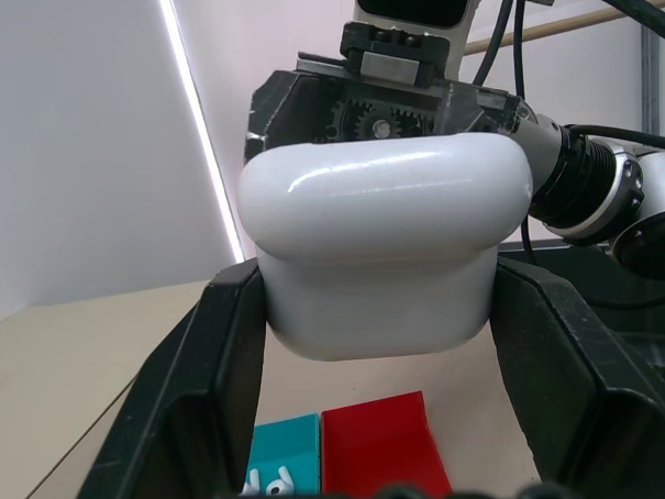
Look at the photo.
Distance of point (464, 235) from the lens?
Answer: About 7.5 cm.
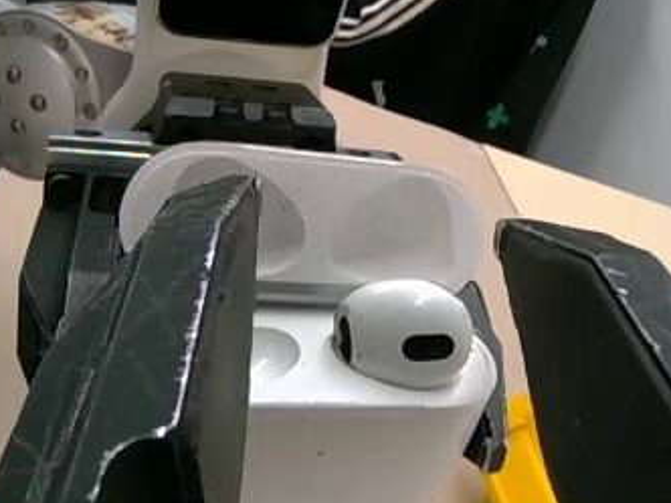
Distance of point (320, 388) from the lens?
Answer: About 10.9 cm.
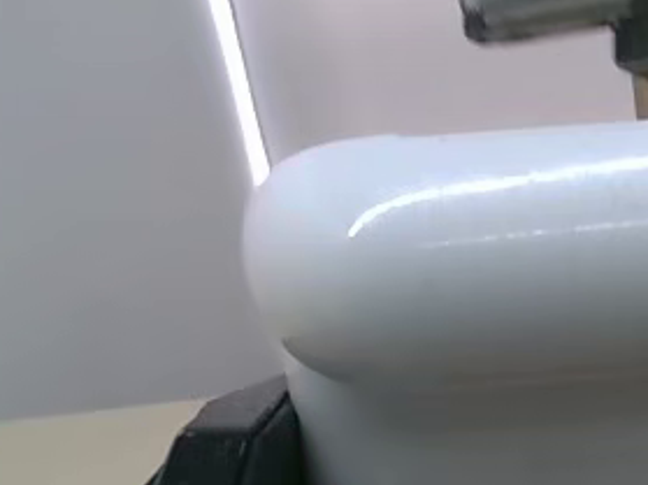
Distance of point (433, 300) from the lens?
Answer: About 7.2 cm.
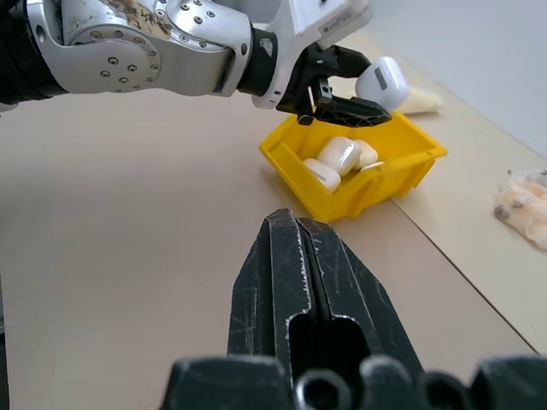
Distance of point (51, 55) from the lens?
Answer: About 19.9 cm.
